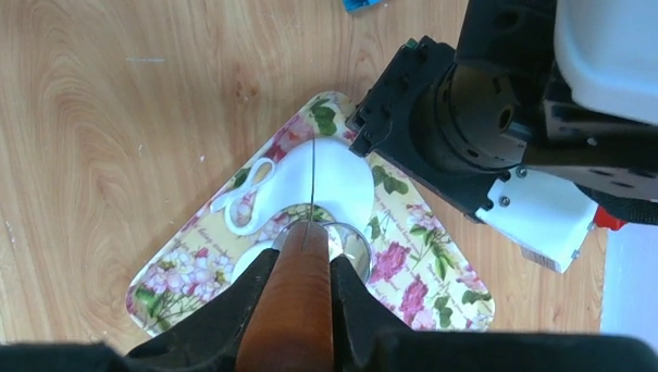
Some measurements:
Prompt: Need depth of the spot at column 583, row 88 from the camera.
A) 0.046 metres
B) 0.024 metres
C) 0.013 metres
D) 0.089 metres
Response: D) 0.089 metres

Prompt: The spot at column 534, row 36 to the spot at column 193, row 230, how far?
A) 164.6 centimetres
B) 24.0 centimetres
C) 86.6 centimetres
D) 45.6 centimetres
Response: B) 24.0 centimetres

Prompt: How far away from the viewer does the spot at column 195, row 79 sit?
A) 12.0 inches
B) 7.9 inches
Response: A) 12.0 inches

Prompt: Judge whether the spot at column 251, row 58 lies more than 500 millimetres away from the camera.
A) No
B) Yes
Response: A) No

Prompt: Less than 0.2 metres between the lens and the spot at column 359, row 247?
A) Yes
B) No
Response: B) No

